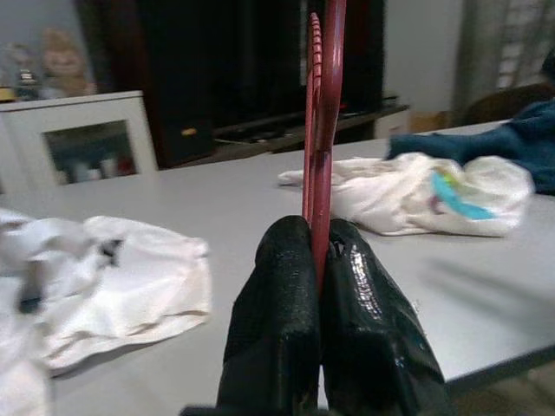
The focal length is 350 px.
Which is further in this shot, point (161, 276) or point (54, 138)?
point (54, 138)

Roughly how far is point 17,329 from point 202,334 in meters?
0.135

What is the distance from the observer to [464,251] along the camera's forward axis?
0.356 meters

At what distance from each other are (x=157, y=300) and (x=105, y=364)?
0.207ft

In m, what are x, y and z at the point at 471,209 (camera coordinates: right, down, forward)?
(0.214, 0.001, 0.396)

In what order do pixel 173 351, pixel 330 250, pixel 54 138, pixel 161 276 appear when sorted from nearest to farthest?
pixel 330 250, pixel 173 351, pixel 161 276, pixel 54 138

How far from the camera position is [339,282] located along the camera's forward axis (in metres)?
0.066

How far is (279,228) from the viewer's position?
0.265 feet

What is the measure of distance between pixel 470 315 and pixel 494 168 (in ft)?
0.829

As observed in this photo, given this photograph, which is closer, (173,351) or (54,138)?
(173,351)

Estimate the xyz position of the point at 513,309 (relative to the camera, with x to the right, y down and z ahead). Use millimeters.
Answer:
(177, 77, 268)

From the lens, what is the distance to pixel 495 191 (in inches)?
16.86

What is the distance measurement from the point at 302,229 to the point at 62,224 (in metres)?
0.301

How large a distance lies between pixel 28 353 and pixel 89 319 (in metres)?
0.042

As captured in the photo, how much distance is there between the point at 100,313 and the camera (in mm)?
279

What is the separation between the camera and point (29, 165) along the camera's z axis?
0.983m

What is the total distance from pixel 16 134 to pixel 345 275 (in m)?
1.152

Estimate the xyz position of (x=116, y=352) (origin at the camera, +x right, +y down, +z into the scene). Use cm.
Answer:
(-12.5, 11.0, 26.8)

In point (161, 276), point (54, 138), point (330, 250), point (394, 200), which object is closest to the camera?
point (330, 250)

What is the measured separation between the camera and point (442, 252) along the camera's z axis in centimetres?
35.8

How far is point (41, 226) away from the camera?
287mm

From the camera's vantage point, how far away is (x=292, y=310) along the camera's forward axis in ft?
0.196

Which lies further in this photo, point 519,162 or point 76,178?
point 76,178
